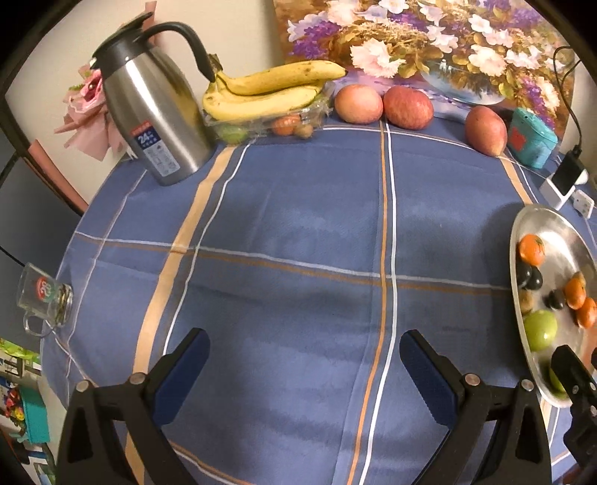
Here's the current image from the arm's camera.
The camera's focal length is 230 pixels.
Input: Quick one: depth of the blue checked tabletop @ (299, 224)? In centimetres, please.
Output: Around 22.3 cm.
Input: Quick one: depth of point (211, 267)? In centimetres, please.
Output: Around 21.9 cm.
Input: Quick one: depth of the steel jug @ (156, 116)? In centimetres, please.
Output: Around 20.6 cm.
Input: Quick one: depth of point (445, 376)? In centimetres, please.
Output: Around 6.4 cm.
Input: Quick one: depth of point (477, 143)? In centimetres, please.
Output: Around 22.6 cm.
Input: Quick one: depth of point (176, 352)? In centimetres, please.
Output: Around 7.9 cm.
